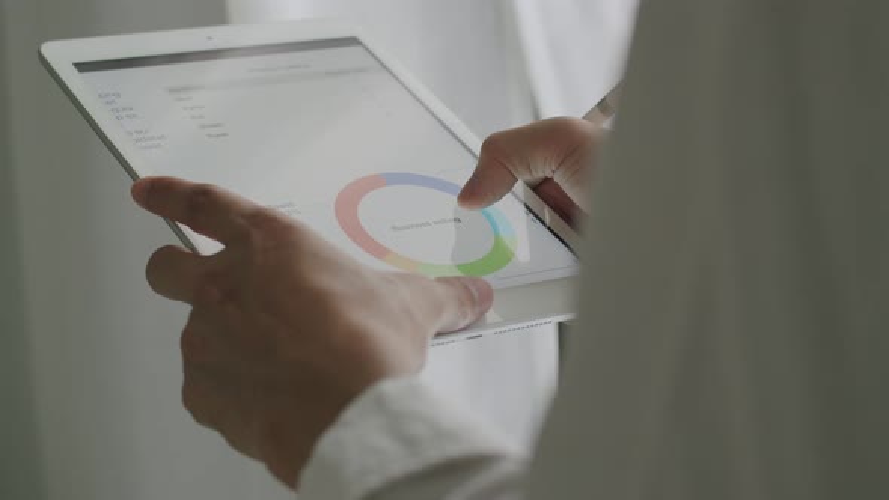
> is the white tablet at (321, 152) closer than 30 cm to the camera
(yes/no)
No.
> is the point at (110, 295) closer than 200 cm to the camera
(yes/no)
Yes.
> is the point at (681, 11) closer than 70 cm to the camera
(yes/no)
Yes.
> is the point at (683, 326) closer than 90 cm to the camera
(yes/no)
Yes.
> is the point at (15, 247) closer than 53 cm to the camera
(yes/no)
No.
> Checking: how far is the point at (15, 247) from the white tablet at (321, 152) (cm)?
Looks like 24.0 cm.
